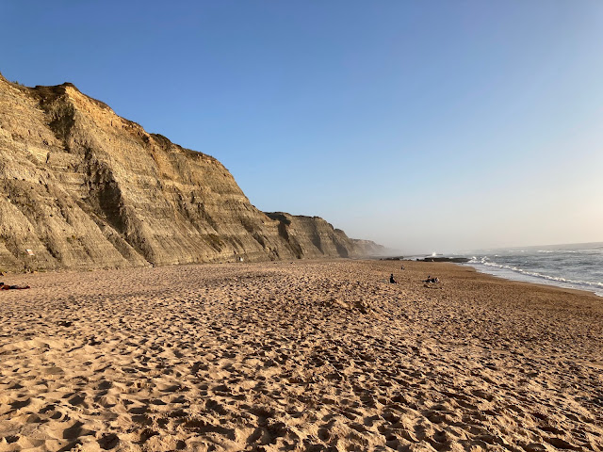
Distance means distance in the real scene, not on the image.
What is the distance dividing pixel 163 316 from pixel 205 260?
3726cm

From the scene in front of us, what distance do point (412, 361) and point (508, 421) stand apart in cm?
248

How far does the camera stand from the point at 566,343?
10469mm

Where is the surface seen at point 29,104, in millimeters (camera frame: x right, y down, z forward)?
(-28370, -12735, 33344)

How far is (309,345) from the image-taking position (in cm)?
770

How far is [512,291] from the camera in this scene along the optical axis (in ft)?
72.9

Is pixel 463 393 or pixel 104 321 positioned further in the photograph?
pixel 104 321

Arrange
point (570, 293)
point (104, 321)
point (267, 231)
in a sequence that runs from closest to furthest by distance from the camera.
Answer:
point (104, 321) → point (570, 293) → point (267, 231)

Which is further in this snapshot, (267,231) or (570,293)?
(267,231)

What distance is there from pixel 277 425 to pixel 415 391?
2712 millimetres

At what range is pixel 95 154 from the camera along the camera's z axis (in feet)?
122

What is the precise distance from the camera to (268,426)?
3975 mm

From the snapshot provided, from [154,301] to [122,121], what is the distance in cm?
4369

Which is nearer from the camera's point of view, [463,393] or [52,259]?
[463,393]

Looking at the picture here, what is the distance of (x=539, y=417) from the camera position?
200 inches

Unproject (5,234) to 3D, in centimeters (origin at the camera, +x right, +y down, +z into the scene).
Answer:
(-2200, 66, 2372)

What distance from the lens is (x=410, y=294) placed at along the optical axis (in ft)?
60.8

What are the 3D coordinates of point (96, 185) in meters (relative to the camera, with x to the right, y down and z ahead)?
(-23.49, -4.59, 36.62)

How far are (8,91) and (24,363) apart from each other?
3880 cm

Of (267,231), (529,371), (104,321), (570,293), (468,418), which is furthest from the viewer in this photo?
(267,231)

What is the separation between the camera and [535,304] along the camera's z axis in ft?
57.3

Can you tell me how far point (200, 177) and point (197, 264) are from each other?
2208cm

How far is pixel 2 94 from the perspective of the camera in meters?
30.5
